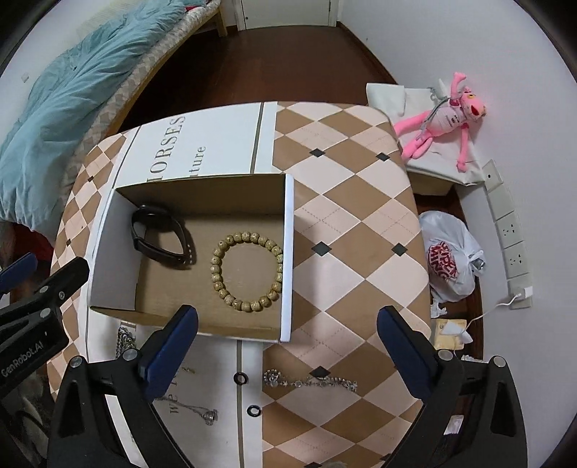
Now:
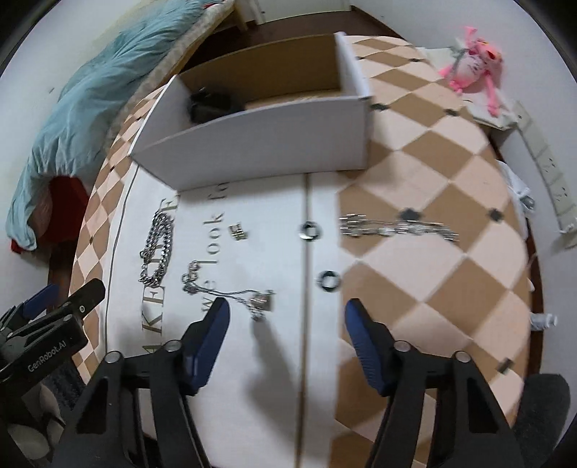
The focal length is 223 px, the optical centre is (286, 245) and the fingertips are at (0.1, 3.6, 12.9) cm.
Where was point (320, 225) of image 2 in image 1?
[248, 375]
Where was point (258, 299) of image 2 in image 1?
[208, 415]
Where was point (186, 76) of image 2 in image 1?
[128, 193]
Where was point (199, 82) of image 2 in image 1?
[141, 197]
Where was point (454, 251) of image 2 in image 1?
[353, 397]
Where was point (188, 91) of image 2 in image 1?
[130, 205]
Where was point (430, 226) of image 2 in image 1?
[335, 380]
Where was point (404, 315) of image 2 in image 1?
[305, 432]
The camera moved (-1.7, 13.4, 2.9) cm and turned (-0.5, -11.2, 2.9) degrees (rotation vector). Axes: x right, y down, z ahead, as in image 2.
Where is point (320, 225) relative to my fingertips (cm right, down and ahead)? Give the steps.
In image 1: (248, 375)
Lens distortion: too large to triangulate
Depth by eye ≈ 15.4 cm
Right of the camera = (x − centre x) × depth / focal length = (320 − 286) × 15.4 / 223 = 2.3 cm
Down from the camera = (y − centre y) × depth / focal length = (225 − 245) × 15.4 / 223 = -1.4 cm
Offset = (right, down, depth) − fingertips = (2.3, -1.4, 15.4) − (0.1, 3.6, 12.9) = (2.2, -5.0, 2.5) cm
Would the fingertips close on that exact spot? no
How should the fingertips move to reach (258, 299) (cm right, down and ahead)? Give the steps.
In image 1: (208, 415)
Lens distortion: too large to triangulate
Depth by eye ≈ 14.9 cm
Right of the camera ≈ -2.0 cm
Down from the camera ≈ 3.7 cm
Offset = (right, down, depth) − fingertips = (-2.0, 3.7, 14.9) − (0.1, 3.6, 12.9) = (-2.1, 0.1, 2.0) cm
Would the fingertips close on that exact spot? no
